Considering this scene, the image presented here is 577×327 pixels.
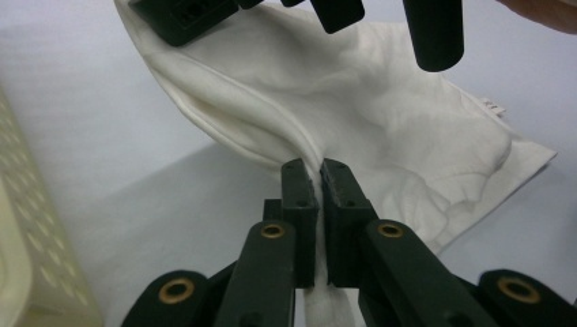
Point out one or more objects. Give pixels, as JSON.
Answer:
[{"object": "fabric", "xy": [381, 128]}]

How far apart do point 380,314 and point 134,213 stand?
0.506 feet

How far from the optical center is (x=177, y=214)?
6.94 inches

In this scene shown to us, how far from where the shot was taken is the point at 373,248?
0.07m

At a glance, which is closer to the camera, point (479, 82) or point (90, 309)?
point (90, 309)

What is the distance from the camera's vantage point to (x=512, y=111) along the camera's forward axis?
281 millimetres

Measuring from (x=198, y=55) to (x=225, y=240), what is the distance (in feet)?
0.34

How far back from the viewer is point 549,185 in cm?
23.4

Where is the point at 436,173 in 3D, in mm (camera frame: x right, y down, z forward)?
(107, 7, 214)

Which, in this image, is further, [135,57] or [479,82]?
[479,82]

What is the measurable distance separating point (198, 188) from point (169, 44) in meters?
0.10

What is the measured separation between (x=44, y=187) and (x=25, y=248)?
0.12 m

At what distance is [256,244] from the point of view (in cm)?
6.7

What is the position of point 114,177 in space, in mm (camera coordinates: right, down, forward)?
(-108, 9, 183)

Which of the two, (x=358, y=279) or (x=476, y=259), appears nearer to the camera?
(x=358, y=279)

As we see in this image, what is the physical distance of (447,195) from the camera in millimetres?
204

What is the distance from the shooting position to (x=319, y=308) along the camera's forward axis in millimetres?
83

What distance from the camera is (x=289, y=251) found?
6.4 cm
